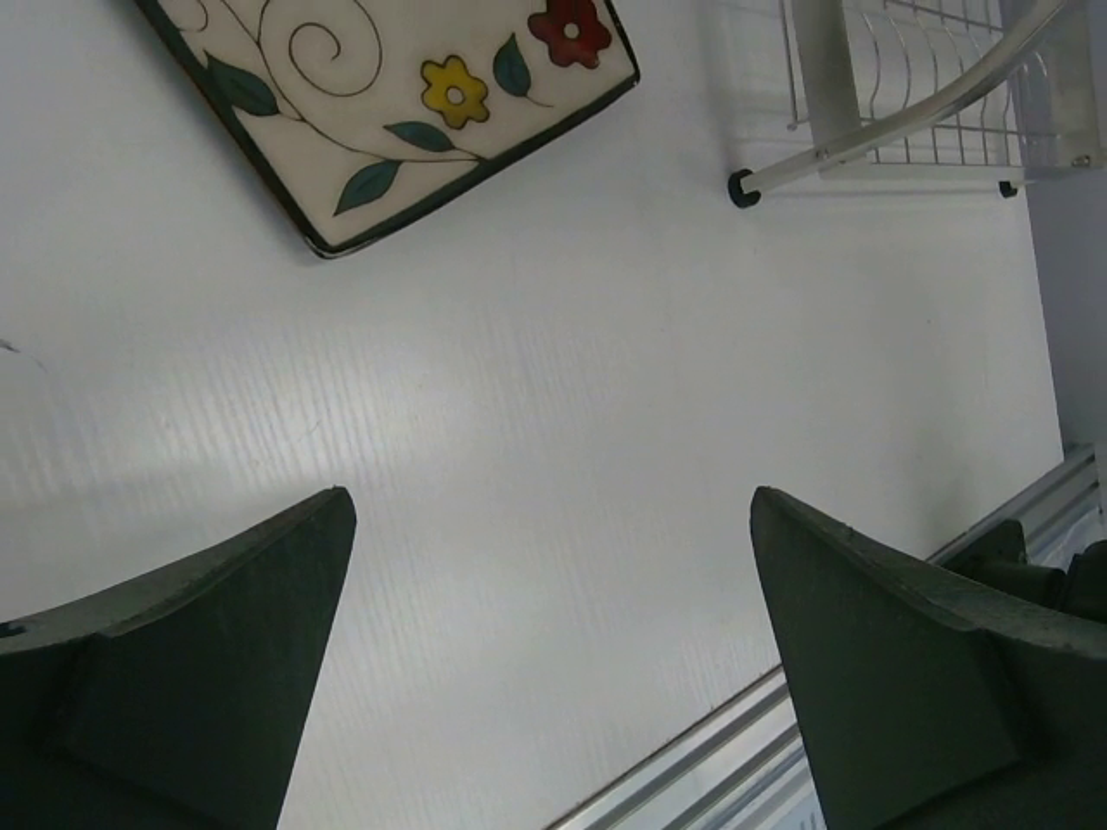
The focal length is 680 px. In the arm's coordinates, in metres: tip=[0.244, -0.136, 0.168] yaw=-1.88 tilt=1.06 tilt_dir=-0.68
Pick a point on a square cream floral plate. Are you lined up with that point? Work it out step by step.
Square cream floral plate: pixel (371, 111)
Where the gripper would land, going straight down: (346, 488)
Error right in the picture ≈ 0.002 m
Error up in the picture ≈ 0.158 m
Picture right, in the arm's axes = (cos(yaw), sin(yaw)) = (cos(-1.88), sin(-1.88)) = (-0.304, -0.953)
Picture up, in the arm's axes = (-sin(yaw), cos(yaw)) = (0.953, -0.304)
Move = error right × picture right + error up × picture up = 0.002 × (-0.304, -0.953) + 0.158 × (0.953, -0.304) = (0.150, -0.050) m
Target = tip + move = (0.244, -0.136) + (0.150, -0.050) = (0.394, -0.186) m
Length of the move = √(0.150² + (-0.050)²) = 0.158 m
Lined up (within 0.02 m)? 0.158 ≥ 0.02, so no
